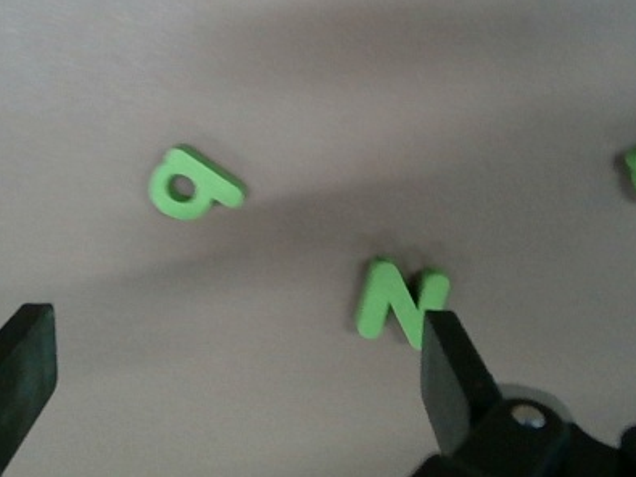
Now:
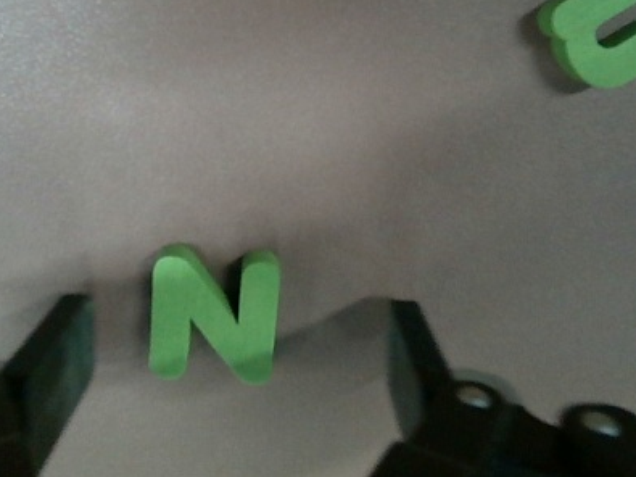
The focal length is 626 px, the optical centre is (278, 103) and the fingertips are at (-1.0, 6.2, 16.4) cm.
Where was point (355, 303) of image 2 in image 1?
[488, 311]
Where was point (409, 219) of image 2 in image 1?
[530, 265]
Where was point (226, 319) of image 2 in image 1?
[410, 305]
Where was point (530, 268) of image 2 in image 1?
[596, 307]
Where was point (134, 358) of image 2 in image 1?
[344, 321]
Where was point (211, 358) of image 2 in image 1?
[397, 329]
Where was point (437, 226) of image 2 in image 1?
[545, 271]
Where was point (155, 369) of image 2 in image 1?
[361, 330]
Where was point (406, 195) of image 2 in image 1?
[530, 250]
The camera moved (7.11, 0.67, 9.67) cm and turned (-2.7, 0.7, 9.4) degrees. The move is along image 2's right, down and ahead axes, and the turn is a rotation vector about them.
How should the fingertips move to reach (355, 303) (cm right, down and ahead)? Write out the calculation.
Match in image 1: (488, 311)
Lens distortion: small
Without the rotation = (488, 311) rotated by (2.7, -0.7, -9.4) degrees = (505, 242)
Parallax in x = 505 - 355 = 150 px
Pixels from centre = 505 - 278 = 227 px
Depth = (focal length * move right - pixels from centre * move ahead) / parallax = (626 * 7.11 - 227 * 9.67) / 150 = (4450.86 - 2195.09) / 150 = 2255.77 / 150 = 15.0 cm
Right of the camera = (x - centre x) * depth / focal length = (355 - 278) * 15.0 / 626 = 1.8 cm
Down from the camera = (y - centre y) * depth / focal length = (303 - 103) * 15.0 / 626 = 4.8 cm
From the fingertips = (right, down, depth) - fingertips = (1.8, 4.8, 15.0) - (-1.0, 6.2, 16.4) = (2.8, -1.4, -1.4) cm
Would the fingertips close on that exact spot? maybe
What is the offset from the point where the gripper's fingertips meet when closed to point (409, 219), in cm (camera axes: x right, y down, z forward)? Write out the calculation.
Match in image 1: (530, 265)
Lens distortion: small
Without the rotation = (530, 265) rotated by (2.7, -0.7, -9.4) degrees = (539, 191)
Parallax in x = 539 - 409 = 130 px
Pixels from centre = 539 - 278 = 261 px
Depth = (focal length * move right - pixels from centre * move ahead) / parallax = (626 * 7.11 - 261 * 9.67) / 130 = (4450.86 - 2523.87) / 130 = 1926.99 / 130 = 14.8 cm
Right of the camera = (x - centre x) * depth / focal length = (409 - 278) * 14.8 / 626 = 3.1 cm
Down from the camera = (y - centre y) * depth / focal length = (219 - 103) * 14.8 / 626 = 2.7 cm
From the fingertips = (right, down, depth) - fingertips = (3.1, 2.7, 14.8) - (-1.0, 6.2, 16.4) = (4.1, -3.5, -1.6) cm
Would the fingertips close on that exact spot? no
